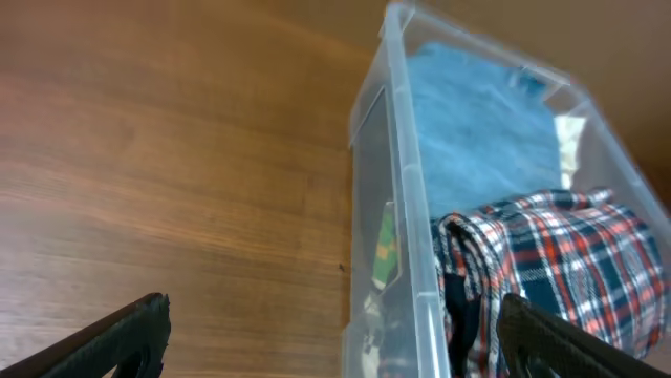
Query: How far is the container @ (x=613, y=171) beyond where the jaws currently end, along the gripper axis, in cm? Use a full sentence.
Result: The container lies ahead of the gripper tips, along the gripper axis, by 25.7 centimetres.
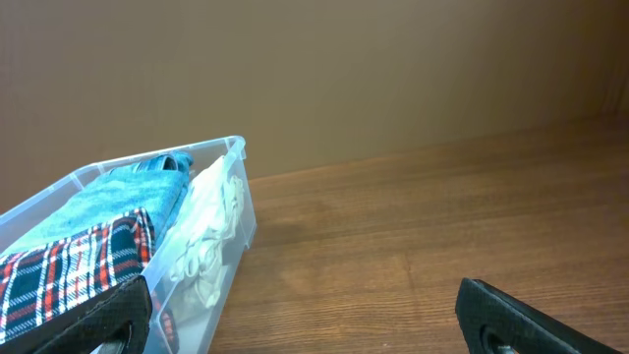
Query: How far is the container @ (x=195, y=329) beyond where the jaws currently end, along the gripper axis, in cm? Use a full sentence.
Result: The container lies ahead of the gripper tips, along the gripper axis, by 13.0 centimetres.
